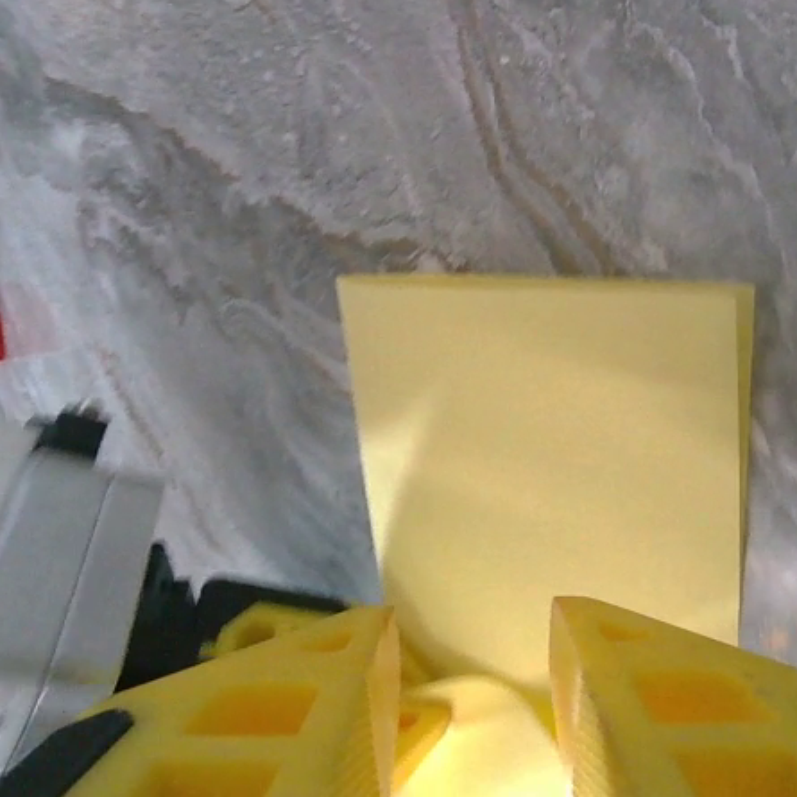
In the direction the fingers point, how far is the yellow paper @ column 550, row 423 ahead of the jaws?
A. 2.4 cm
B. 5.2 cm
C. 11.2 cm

B. 5.2 cm

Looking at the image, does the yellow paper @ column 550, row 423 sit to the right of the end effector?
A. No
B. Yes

B. Yes

